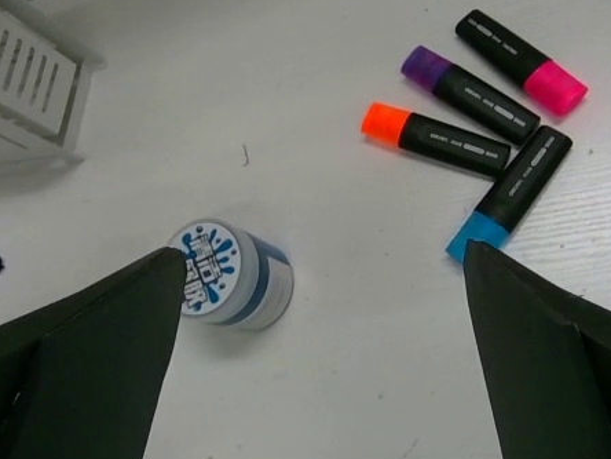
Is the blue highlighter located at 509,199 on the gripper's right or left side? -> From what I can see, right.
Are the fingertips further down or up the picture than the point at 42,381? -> In the picture, the fingertips appear further up.
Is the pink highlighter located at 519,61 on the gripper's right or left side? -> From what I can see, right.
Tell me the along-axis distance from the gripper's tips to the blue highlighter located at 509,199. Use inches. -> 5.1 in or so.
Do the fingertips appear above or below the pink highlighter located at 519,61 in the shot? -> In the shot, the fingertips are below the pink highlighter located at 519,61.
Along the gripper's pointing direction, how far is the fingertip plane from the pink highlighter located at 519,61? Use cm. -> 21.8 cm ahead.
